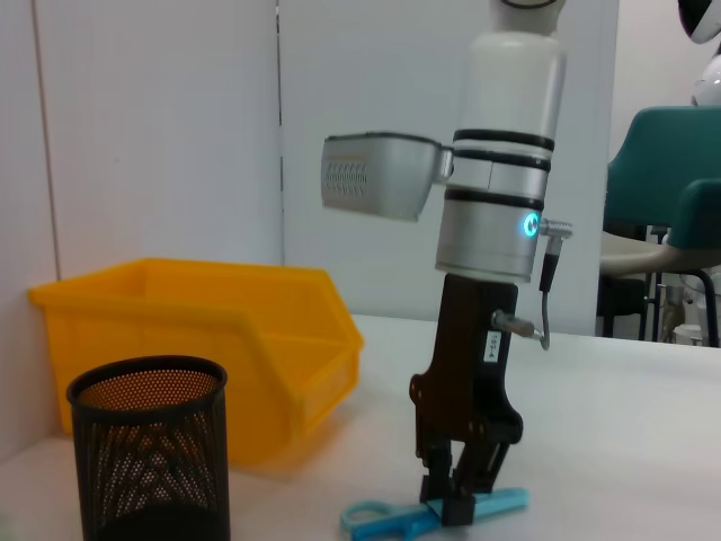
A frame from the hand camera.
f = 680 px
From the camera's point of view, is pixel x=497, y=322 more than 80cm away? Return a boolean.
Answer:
false
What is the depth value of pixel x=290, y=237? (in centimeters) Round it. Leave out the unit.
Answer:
92
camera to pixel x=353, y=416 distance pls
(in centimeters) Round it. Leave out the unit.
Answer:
58
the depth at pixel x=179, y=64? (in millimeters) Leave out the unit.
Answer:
671
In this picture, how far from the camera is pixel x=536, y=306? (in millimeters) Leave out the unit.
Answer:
845
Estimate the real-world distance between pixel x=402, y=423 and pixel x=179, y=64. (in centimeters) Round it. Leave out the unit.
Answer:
40
